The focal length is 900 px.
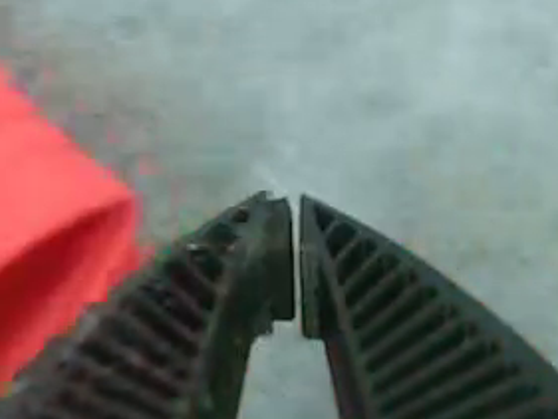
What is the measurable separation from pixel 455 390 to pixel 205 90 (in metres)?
0.09

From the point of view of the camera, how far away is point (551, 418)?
0.09 meters

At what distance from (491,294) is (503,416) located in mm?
97

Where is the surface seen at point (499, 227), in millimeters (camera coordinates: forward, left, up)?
(182, -45, -4)

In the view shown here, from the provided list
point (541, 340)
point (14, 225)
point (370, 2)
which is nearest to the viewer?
point (14, 225)

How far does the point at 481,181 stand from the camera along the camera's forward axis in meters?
0.18

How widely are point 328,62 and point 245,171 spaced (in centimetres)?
2.6

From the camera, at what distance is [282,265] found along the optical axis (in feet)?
0.43

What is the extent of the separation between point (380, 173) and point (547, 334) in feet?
0.17

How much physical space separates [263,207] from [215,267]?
0.65 inches

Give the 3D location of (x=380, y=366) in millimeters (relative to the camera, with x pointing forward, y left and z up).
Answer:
(103, -11, -17)

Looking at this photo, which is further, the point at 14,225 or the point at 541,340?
the point at 541,340

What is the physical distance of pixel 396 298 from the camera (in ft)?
0.37

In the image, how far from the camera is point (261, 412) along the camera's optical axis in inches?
7.11

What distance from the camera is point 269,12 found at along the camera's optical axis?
16.2cm

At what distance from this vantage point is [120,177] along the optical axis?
6.45 inches

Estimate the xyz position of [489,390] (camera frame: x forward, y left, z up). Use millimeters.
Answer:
(95, -22, -19)

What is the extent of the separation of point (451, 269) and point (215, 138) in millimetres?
55

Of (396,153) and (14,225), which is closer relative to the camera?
(14,225)

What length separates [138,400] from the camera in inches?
3.78

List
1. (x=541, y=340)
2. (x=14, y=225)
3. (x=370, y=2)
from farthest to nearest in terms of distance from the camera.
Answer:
(x=541, y=340)
(x=370, y=2)
(x=14, y=225)

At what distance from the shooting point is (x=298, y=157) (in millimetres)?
170

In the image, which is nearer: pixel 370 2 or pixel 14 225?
pixel 14 225
